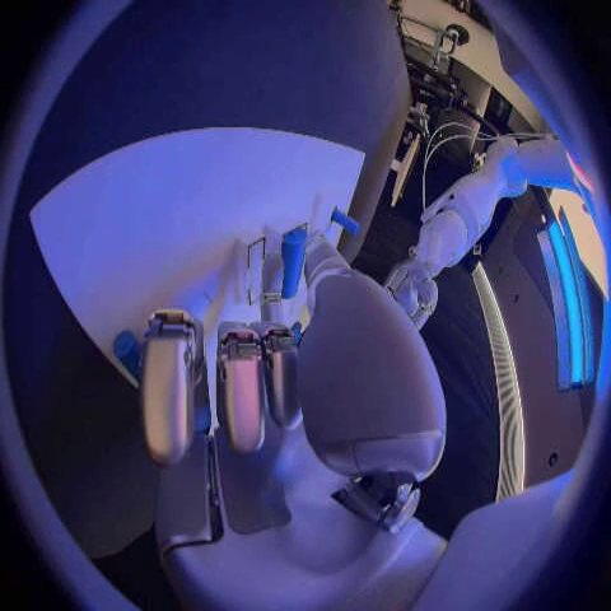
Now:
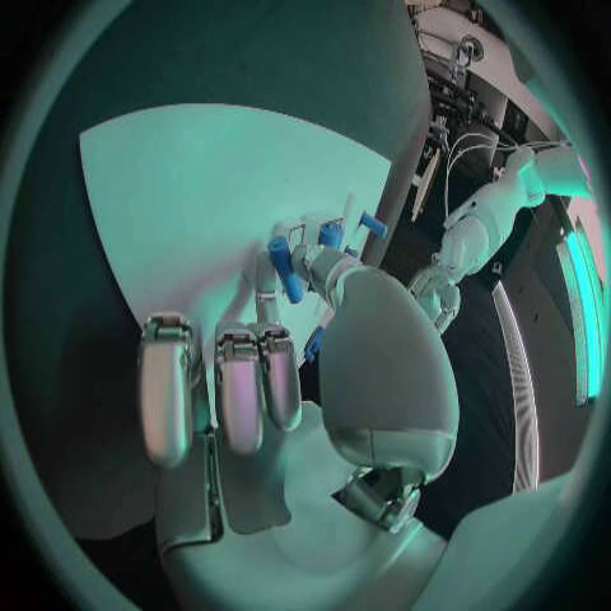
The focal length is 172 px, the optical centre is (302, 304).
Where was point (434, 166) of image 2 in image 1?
[414, 150]
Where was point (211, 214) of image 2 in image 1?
[163, 250]
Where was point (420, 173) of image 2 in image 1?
[400, 158]
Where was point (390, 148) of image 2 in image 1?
[364, 140]
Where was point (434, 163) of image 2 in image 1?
[414, 148]
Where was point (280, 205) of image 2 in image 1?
[237, 223]
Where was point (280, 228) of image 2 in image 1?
[240, 245]
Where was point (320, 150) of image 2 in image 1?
[279, 157]
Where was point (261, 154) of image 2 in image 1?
[210, 177]
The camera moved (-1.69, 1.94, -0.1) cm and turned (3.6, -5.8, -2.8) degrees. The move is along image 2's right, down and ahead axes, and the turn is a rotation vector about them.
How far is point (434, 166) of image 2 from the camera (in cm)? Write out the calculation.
Match in image 1: (414, 150)
Lens distortion: too large to triangulate
Depth by eye ≈ 101.0 cm
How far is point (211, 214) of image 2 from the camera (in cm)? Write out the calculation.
Match in image 1: (163, 250)
Lens distortion: too large to triangulate
Depth by eye ≈ 8.8 cm
